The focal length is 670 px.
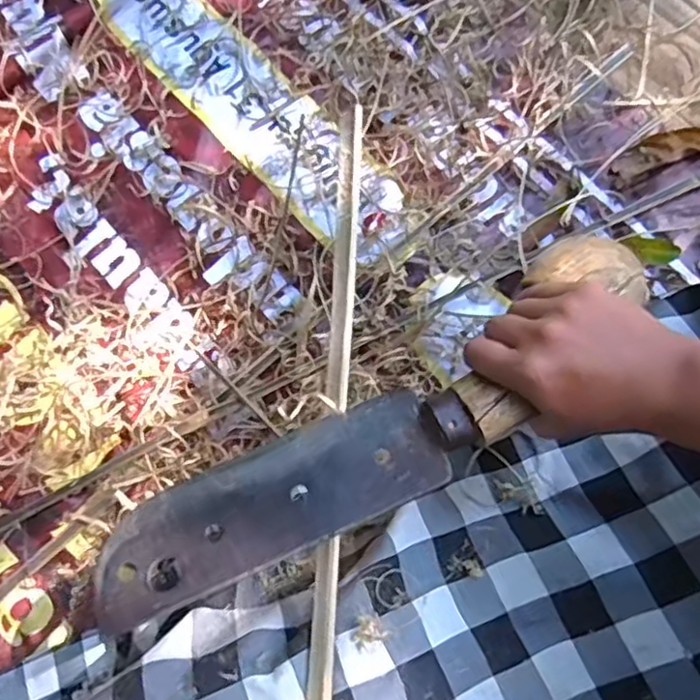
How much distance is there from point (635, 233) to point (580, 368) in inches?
13.53

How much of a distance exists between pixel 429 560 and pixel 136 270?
42.2 centimetres

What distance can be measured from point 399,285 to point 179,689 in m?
0.373

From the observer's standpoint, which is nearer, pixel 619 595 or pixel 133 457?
pixel 619 595

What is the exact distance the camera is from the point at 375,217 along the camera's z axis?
649mm

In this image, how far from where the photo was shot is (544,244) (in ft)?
2.183

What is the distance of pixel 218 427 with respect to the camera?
2.066 feet

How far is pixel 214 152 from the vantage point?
27.44 inches

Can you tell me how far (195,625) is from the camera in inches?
16.29

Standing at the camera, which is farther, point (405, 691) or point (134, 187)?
point (134, 187)

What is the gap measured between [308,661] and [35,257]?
1.633 feet

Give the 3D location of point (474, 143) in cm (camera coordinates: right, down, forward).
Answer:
(12.6, -20.9, 68.1)

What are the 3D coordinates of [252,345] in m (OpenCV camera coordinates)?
(-0.091, -0.004, 0.632)

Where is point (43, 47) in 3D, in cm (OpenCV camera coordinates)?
(-31.9, -31.4, 69.8)

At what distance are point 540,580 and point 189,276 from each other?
42.4 cm

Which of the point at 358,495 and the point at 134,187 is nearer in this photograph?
the point at 358,495

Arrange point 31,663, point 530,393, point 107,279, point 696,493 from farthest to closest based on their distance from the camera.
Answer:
1. point 107,279
2. point 31,663
3. point 696,493
4. point 530,393

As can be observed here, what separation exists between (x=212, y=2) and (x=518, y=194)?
403 mm

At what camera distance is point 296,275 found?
2.110ft

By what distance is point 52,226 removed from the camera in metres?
0.690

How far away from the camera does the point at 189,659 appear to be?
0.398m

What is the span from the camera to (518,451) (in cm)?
47.6

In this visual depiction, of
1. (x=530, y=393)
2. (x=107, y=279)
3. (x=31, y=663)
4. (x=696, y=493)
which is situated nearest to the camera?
(x=530, y=393)
